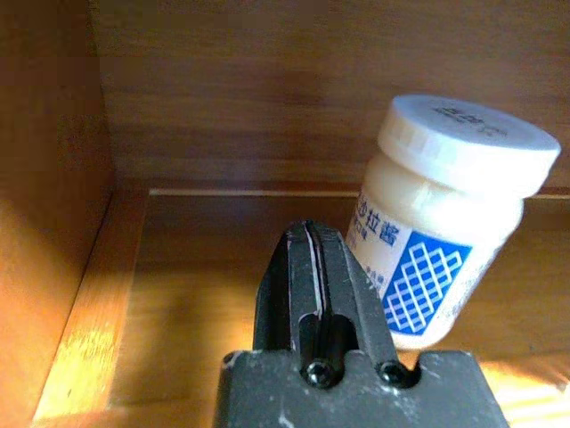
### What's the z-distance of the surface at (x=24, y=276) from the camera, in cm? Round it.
~11 cm

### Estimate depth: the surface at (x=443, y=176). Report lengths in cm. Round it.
~11 cm

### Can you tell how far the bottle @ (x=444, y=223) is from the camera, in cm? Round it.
~12 cm

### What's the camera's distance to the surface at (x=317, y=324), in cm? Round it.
~7 cm

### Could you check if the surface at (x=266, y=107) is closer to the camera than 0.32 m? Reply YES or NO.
YES

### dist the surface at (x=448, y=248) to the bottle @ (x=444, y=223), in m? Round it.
~0.01 m

